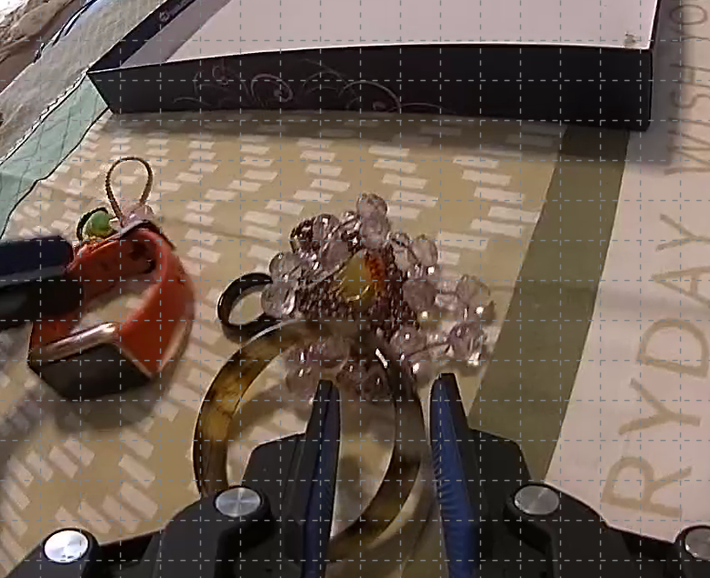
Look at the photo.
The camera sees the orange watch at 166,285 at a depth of 18 centimetres.
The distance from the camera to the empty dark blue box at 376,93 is 21 centimetres.
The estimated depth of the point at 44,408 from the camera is 18 centimetres.
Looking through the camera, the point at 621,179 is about 16 centimetres away.
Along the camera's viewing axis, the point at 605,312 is 13 centimetres out.
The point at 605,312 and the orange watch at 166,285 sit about 13 centimetres from each other.
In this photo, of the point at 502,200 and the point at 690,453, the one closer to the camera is the point at 690,453.
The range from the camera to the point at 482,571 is 7 centimetres.
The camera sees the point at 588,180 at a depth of 16 centimetres.
